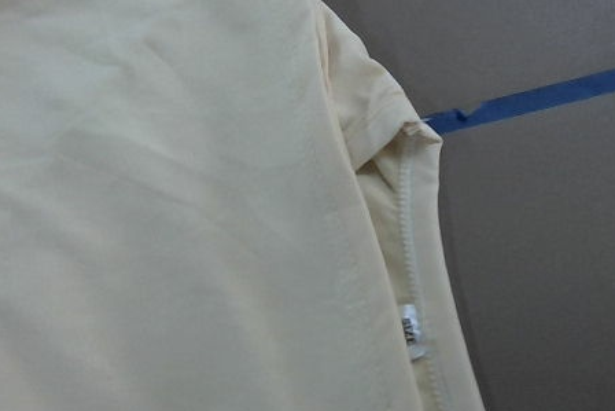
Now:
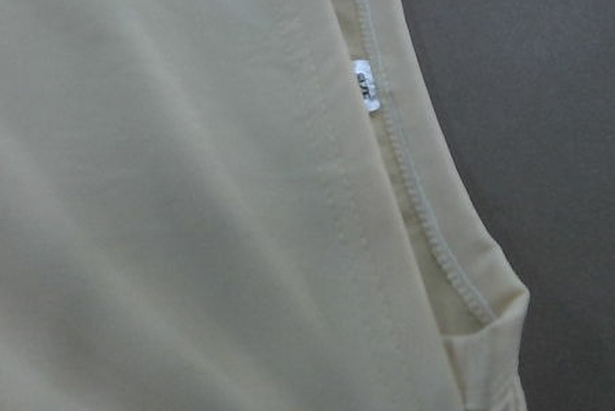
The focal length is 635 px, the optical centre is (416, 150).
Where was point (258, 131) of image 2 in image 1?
[325, 377]
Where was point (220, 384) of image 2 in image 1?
out of view
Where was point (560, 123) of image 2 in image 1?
[580, 373]
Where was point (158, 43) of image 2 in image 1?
[243, 288]
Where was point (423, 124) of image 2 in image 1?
[460, 374]
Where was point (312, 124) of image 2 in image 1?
[367, 374]
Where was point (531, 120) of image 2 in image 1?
[555, 369]
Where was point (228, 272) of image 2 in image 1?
out of view
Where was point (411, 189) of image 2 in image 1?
out of view
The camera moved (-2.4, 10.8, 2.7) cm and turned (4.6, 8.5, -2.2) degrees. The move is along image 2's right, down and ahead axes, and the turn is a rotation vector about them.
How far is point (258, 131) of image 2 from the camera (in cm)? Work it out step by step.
Match in image 1: (325, 377)
Lens distortion: small
Corrected for the turn = (325, 377) rotated by (-4.6, -8.5, 2.2) degrees = (211, 440)
Parallax in y = 440 − 131 = 309 px
Pixels from centre = 440 − 150 = 290 px
Depth = (focal length × move down − pixels from centre × move ahead) / parallax = (635 × 10.8 − 290 × 2.7) / 309 = (6858 − 783) / 309 = 6075 / 309 = 19.7 cm
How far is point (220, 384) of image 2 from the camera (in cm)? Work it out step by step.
Match in image 1: out of view, so can't triangulate
Depth ≈ 16.6 cm
